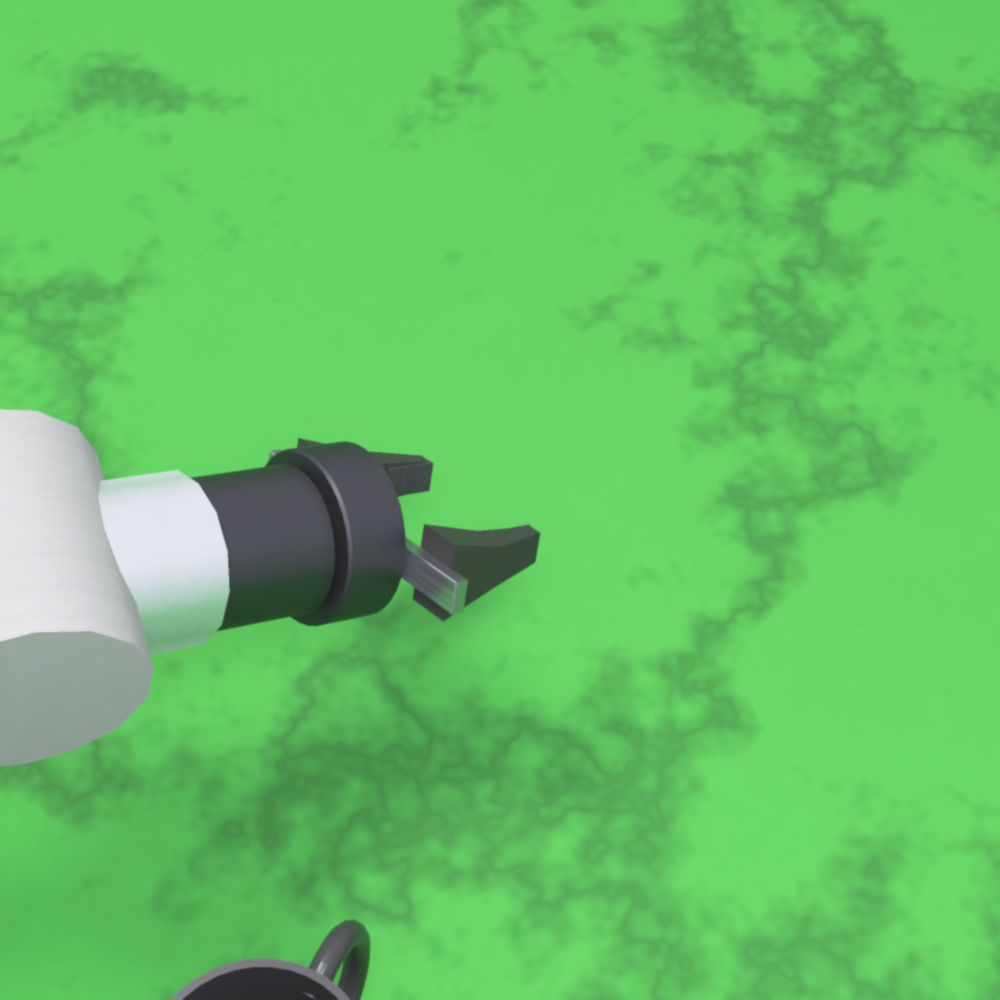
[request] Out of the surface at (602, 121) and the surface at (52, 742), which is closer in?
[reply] The surface at (52, 742)
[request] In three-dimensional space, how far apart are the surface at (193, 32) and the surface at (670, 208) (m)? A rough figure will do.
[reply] Approximately 0.28 meters
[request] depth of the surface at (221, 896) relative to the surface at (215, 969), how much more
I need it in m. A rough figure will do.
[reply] Approximately 0.13 meters
